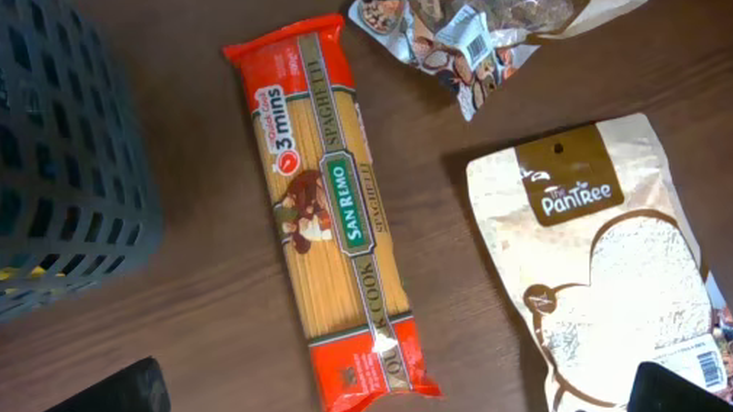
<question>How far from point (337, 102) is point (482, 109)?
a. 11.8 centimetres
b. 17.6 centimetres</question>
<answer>a</answer>
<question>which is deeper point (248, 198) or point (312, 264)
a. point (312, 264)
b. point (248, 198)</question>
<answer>b</answer>
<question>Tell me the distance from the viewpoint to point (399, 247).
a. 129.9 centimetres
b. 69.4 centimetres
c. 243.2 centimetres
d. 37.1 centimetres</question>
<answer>d</answer>
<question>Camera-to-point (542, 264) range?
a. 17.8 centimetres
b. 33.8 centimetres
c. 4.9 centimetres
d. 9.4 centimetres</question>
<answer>b</answer>
